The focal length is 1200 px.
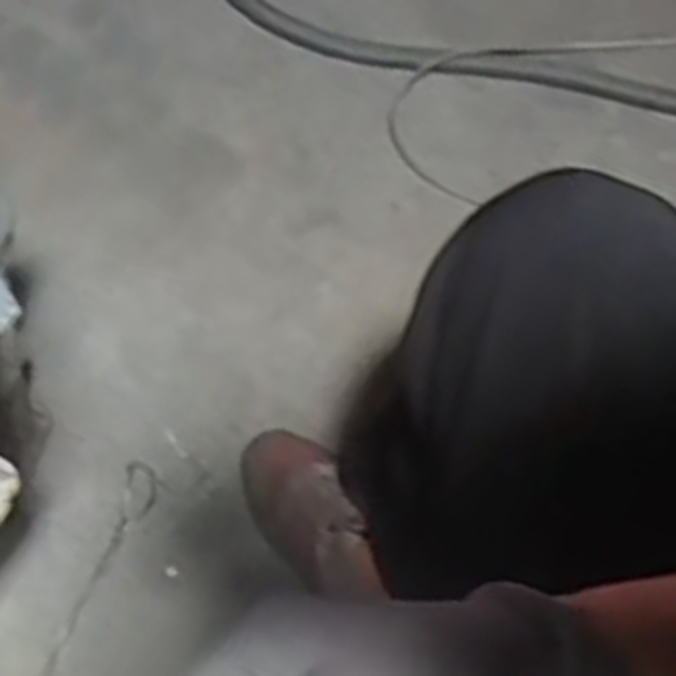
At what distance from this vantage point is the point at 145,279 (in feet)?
3.189

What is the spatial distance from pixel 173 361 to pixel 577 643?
2.117 ft

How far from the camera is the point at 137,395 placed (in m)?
0.908

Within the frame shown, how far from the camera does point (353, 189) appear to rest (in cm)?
103.1

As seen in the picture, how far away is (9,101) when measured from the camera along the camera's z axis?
3.529 feet

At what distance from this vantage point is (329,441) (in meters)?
0.905

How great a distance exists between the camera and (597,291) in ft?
1.560

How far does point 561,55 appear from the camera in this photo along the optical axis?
108.5cm

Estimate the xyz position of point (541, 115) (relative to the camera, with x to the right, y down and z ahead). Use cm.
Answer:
(16.7, -18.6, 107.9)

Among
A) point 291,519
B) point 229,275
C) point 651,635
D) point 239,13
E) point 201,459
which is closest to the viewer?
point 651,635

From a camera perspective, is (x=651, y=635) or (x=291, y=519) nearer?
(x=651, y=635)

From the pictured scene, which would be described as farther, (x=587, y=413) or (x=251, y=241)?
(x=251, y=241)

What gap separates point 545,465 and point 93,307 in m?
0.547

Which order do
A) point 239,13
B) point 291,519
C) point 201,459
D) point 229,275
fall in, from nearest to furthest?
point 291,519 → point 201,459 → point 229,275 → point 239,13

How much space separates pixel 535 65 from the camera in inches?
42.51

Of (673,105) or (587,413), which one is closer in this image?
(587,413)

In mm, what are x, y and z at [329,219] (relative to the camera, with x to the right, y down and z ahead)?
(-9, -98, 1025)

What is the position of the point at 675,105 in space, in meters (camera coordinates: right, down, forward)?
(0.275, -0.190, 1.080)

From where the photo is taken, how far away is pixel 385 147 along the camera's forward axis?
104.3 cm

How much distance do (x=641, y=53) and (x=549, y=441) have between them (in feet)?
2.307

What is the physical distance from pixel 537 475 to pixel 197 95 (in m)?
0.676

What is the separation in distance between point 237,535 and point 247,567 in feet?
0.084

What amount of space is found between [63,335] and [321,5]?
0.429 meters
